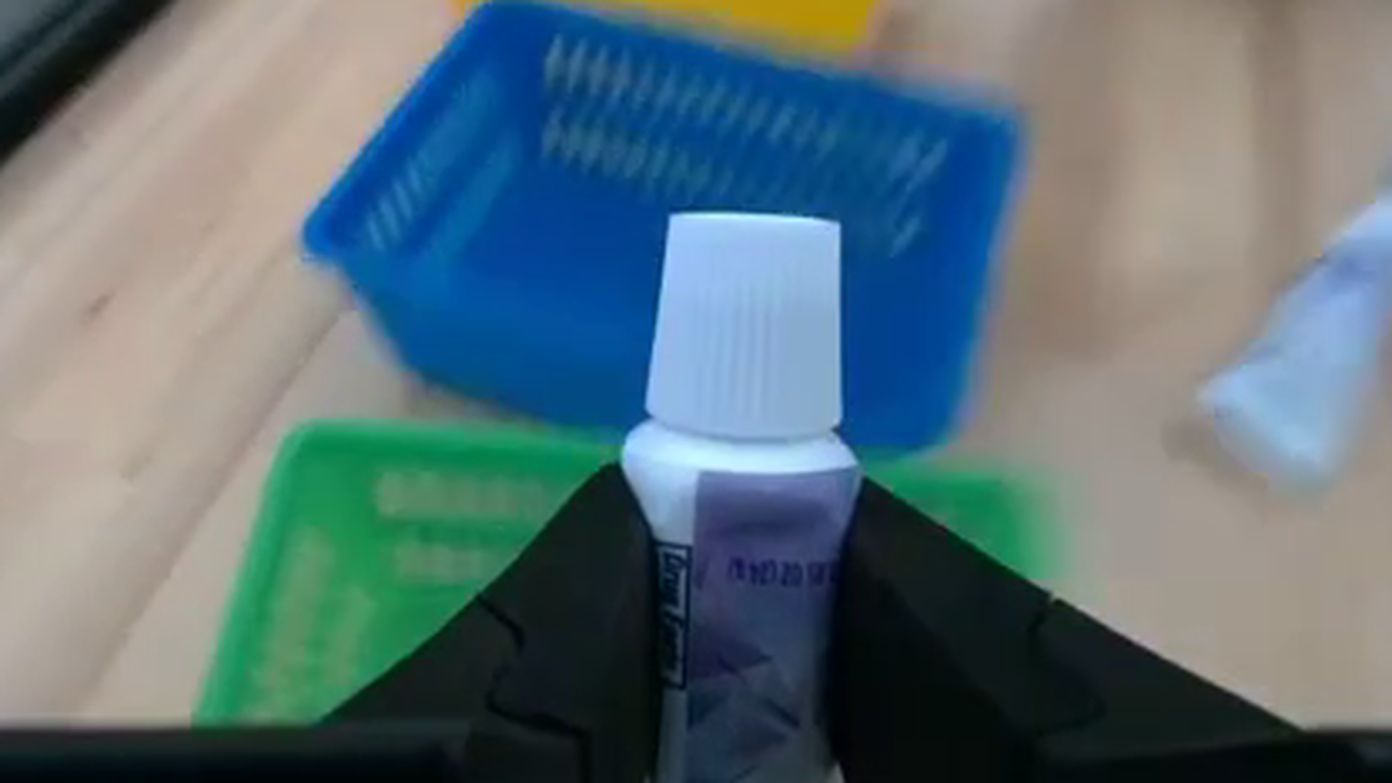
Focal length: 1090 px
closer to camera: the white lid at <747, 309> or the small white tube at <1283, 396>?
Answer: the white lid
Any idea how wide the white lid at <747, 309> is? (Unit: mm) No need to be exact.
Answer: 16 millimetres
